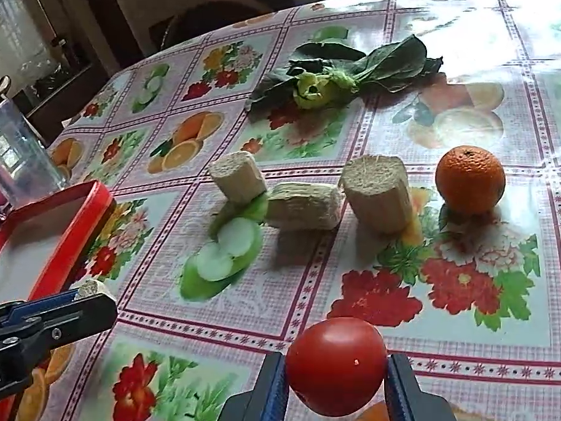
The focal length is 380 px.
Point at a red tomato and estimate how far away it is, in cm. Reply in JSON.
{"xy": [337, 365], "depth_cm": 10.7}
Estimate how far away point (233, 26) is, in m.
0.417
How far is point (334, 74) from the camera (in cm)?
26.6
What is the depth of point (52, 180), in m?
0.354
